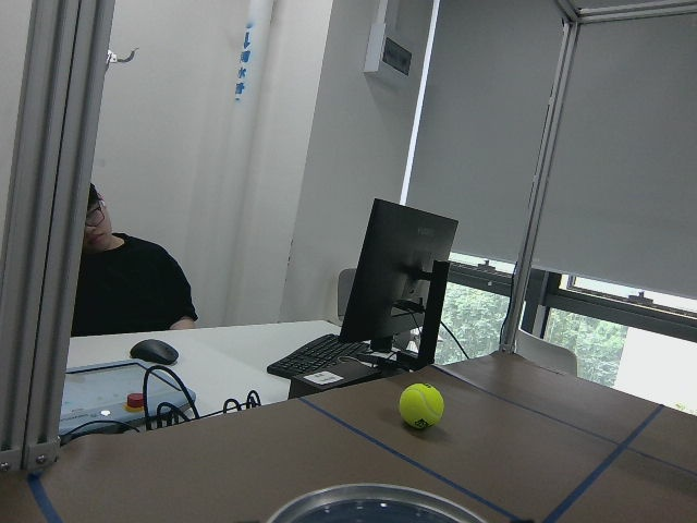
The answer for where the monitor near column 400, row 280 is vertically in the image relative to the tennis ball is up.
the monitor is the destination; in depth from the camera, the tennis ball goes farther
